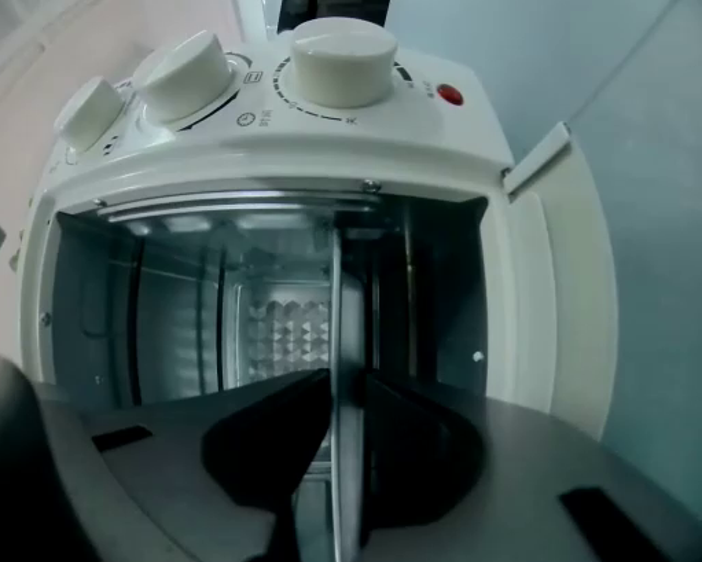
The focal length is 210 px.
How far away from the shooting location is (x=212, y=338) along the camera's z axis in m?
0.229

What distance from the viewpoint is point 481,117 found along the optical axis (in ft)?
0.197

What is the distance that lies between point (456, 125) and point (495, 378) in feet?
0.300

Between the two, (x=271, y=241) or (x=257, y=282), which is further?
(x=257, y=282)

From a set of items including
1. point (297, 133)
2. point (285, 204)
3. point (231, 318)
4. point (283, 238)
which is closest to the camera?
point (297, 133)

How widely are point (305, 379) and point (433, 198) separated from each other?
9.1 centimetres

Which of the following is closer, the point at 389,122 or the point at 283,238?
the point at 389,122

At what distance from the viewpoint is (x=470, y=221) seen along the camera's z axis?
77mm

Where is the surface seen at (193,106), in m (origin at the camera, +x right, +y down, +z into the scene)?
(-0.055, -0.060, 0.048)

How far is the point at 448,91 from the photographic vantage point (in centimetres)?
6.0

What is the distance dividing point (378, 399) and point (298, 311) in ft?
0.725

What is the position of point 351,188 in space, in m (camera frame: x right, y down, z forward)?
(0.000, -0.032, 0.067)

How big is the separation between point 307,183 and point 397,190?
31 mm

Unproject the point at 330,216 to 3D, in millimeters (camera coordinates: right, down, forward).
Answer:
(-10, -32, 101)

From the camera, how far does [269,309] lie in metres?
0.287

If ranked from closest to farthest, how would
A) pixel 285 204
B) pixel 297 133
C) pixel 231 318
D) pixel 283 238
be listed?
1. pixel 297 133
2. pixel 285 204
3. pixel 283 238
4. pixel 231 318

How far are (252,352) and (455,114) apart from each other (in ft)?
1.082

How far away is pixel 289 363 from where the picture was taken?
0.925ft

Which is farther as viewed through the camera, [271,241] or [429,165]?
[271,241]

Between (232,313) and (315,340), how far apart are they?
123 mm

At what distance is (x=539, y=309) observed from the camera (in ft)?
0.169

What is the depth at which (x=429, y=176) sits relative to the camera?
6.2cm

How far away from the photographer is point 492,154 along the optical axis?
59mm
